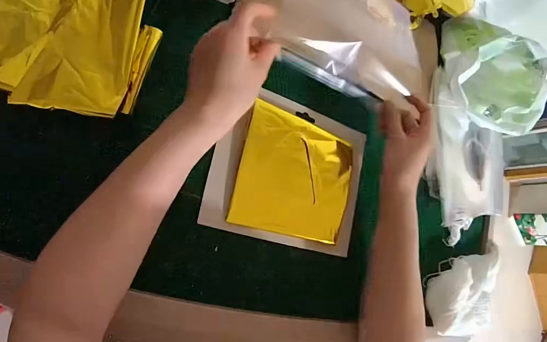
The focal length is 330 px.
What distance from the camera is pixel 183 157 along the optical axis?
9.86 inches

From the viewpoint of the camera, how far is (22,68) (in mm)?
233

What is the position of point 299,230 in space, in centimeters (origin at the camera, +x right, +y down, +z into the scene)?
(2.9, 6.5, 36.1)

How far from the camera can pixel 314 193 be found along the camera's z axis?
37.5 cm

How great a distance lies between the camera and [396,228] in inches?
13.98

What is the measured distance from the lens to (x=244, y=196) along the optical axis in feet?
1.12

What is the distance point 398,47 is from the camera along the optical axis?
18.76 inches

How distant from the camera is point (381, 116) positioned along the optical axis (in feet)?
1.30

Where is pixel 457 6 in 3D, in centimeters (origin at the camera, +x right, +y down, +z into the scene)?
(38.0, -35.5, 55.5)

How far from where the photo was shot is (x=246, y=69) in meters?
0.27

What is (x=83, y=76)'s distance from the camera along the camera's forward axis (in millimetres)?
260
